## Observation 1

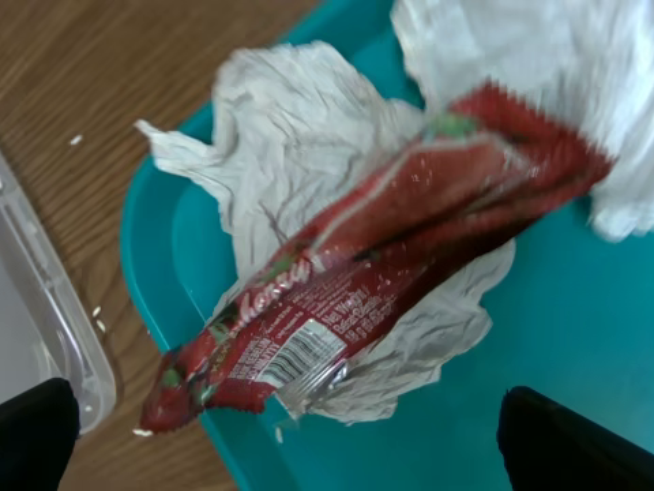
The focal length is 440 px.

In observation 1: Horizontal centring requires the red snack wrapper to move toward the left.
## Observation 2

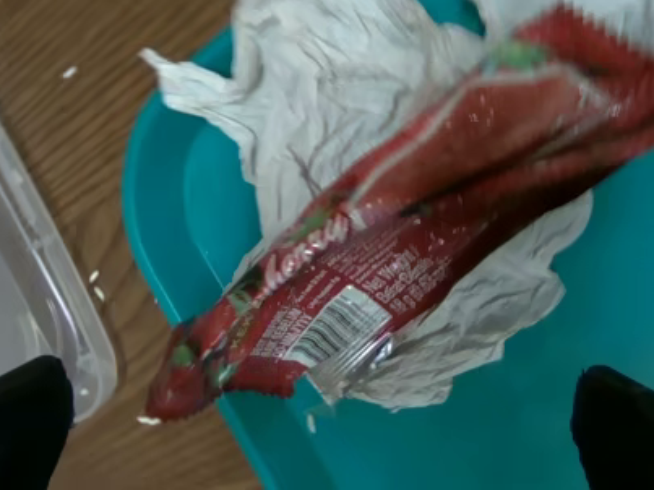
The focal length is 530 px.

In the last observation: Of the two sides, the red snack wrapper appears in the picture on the right.
